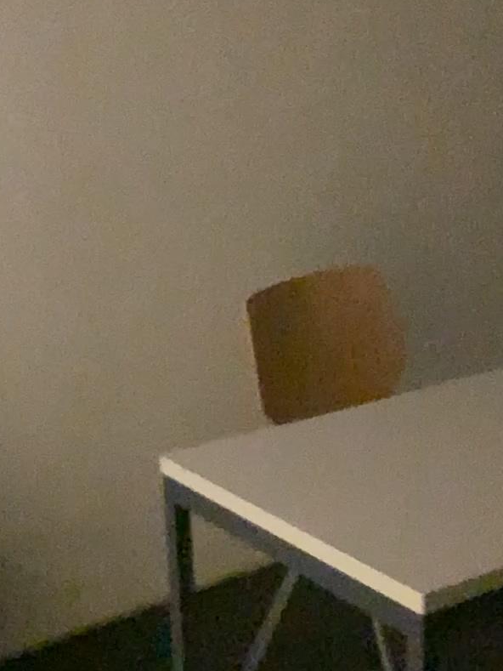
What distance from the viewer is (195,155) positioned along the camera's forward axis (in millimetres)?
3008

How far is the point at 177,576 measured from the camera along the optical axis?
2294 millimetres

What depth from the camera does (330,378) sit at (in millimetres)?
2804

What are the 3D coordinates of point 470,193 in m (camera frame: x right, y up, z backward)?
(0.57, 0.37, -3.55)

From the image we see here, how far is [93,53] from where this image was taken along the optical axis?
279cm

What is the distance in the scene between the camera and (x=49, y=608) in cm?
300

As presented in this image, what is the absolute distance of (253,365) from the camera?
2.82m

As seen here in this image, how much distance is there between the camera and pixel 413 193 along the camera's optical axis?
3.43 m

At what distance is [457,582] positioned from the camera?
161 cm

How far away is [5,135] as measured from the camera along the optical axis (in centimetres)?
270
